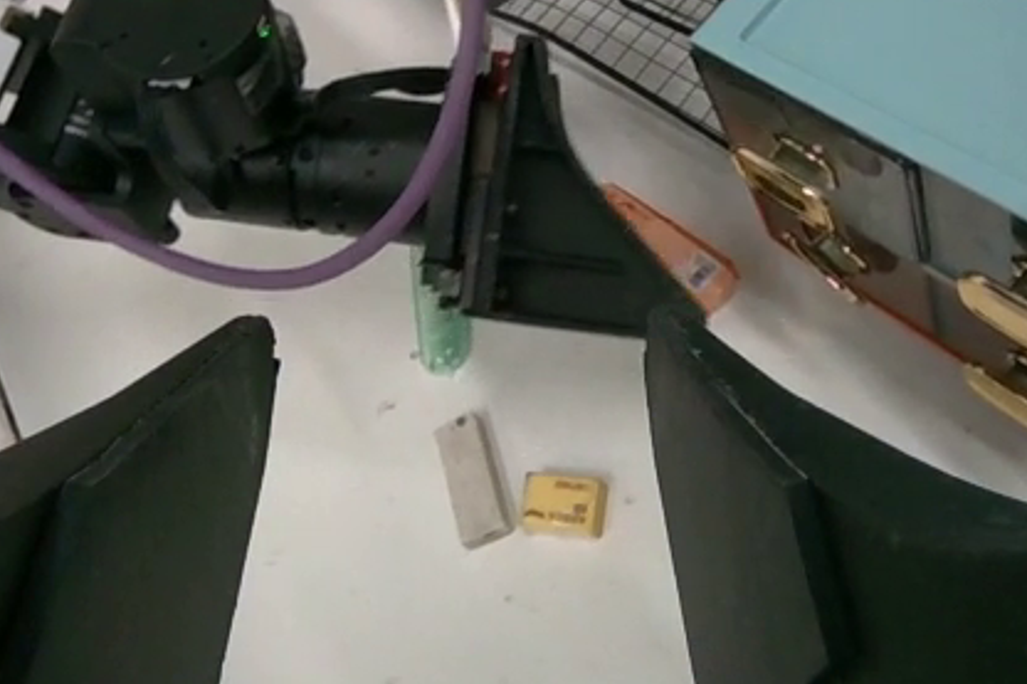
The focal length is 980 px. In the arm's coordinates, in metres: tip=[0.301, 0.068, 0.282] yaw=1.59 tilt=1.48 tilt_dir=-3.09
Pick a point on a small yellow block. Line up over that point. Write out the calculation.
Small yellow block: at (556, 502)
Going straight down, the gripper lands at: (754, 638)
Error right in the image ≈ -0.069 m
Error up in the image ≈ 0.055 m
Image right, in the arm's axes = (cos(yaw), sin(yaw)) = (cos(1.59), sin(1.59)) = (-0.019, 1.000)
Image up, in the arm's axes = (-sin(yaw), cos(yaw)) = (-1.000, -0.019)
Move = error right * image right + error up * image up = -0.069 * (-0.019, 1.000) + 0.055 * (-1.000, -0.019) = (-0.054, -0.070) m
Goal = tip + move = (0.301, 0.068) + (-0.054, -0.070) = (0.247, -0.002) m
Length of the move = sqrt((-0.054)^2 + (-0.070)^2) = 0.088 m
Lined up before the move (within 0.02 m)? 0.088 >= 0.02, so no
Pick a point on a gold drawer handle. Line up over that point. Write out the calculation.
Gold drawer handle: at (996, 304)
Going straight down, the gripper lands at: (754, 638)
Error right in the image ≈ 0.094 m
Error up in the image ≈ 0.057 m
Image right, in the arm's axes = (cos(yaw), sin(yaw)) = (cos(1.59), sin(1.59)) = (-0.019, 1.000)
Image up, in the arm's axes = (-sin(yaw), cos(yaw)) = (-1.000, -0.019)
Move = error right * image right + error up * image up = 0.094 * (-0.019, 1.000) + 0.057 * (-1.000, -0.019) = (-0.059, 0.093) m
Goal = tip + move = (0.301, 0.068) + (-0.059, 0.093) = (0.242, 0.161) m
Length of the move = sqrt((-0.059)^2 + 0.093^2) = 0.110 m
Lined up before the move (within 0.02 m)? 0.110 >= 0.02, so no
